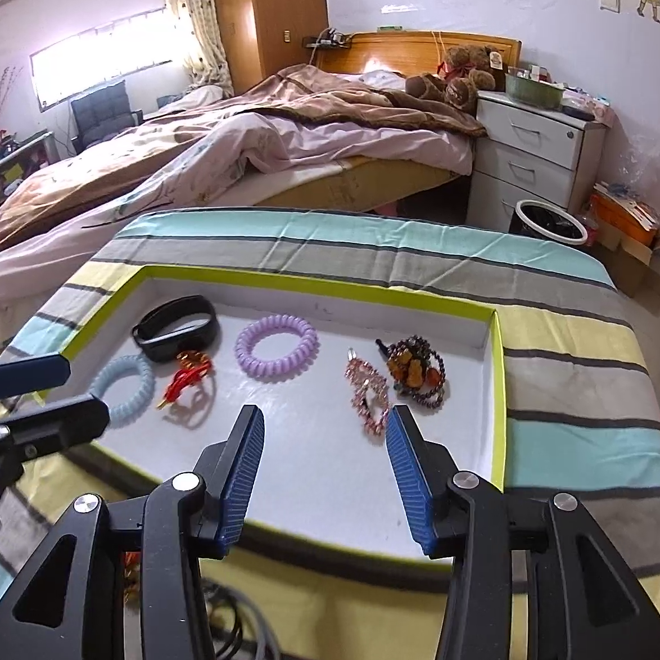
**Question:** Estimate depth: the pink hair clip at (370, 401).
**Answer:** 19.4 centimetres.

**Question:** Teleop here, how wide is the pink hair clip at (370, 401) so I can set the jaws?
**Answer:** 2.2 centimetres.

